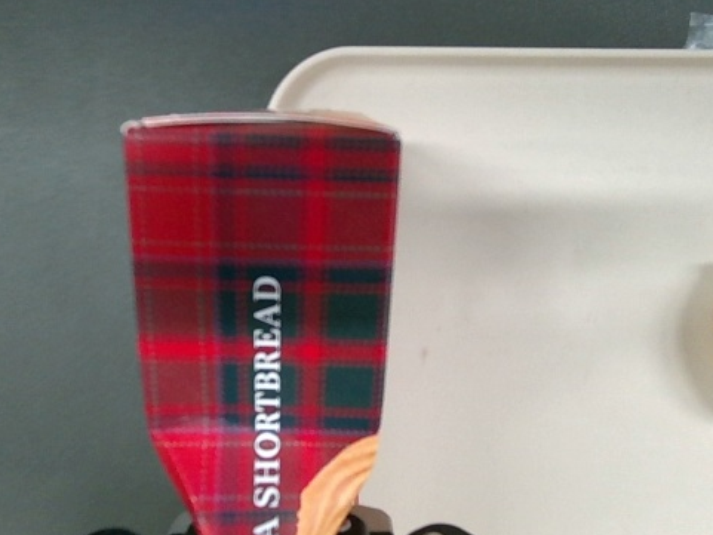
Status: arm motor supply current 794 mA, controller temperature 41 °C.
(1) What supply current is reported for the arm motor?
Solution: The reported arm motor supply current is 794 mA.
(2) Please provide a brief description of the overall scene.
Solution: A red tartan shortbread package is seen close to the camera, with parts of a gripper visible at the bottom edge. Behind it are a pale tray-like object with a rounded corner and a plain dark grey surface.
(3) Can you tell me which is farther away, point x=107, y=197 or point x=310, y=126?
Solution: point x=107, y=197
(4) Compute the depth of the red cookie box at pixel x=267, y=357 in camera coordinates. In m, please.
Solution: about 0.09 m
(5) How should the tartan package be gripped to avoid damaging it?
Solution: Gently, by its sides, without crushing it.
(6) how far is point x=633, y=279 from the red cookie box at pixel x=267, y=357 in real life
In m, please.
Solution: about 0.23 m
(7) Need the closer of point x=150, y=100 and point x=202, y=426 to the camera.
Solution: point x=202, y=426
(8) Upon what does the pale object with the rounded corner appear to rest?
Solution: A dark grey surface.
